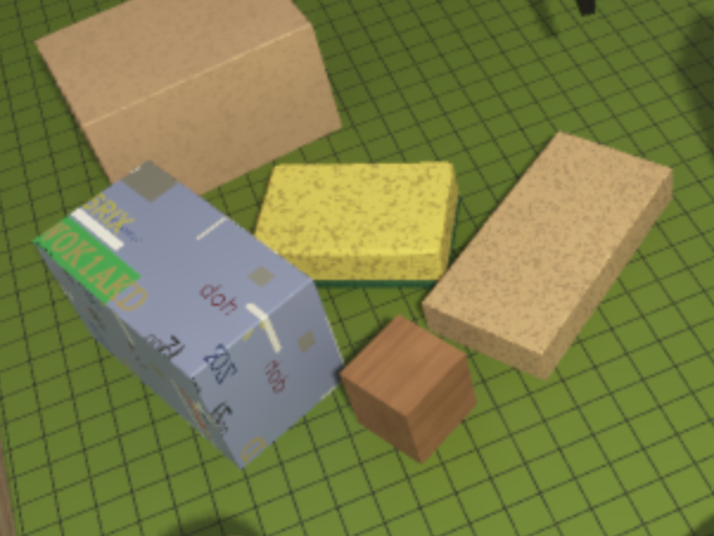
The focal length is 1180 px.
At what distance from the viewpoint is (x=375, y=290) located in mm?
637

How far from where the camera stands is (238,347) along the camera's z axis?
0.534 metres

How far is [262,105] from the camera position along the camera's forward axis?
27.20 inches

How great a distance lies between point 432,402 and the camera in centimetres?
54.1

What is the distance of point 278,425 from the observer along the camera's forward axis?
0.583 meters

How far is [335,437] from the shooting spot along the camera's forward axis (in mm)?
581

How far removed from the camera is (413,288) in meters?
0.631

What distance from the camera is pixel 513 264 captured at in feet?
1.960

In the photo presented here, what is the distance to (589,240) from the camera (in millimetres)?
597
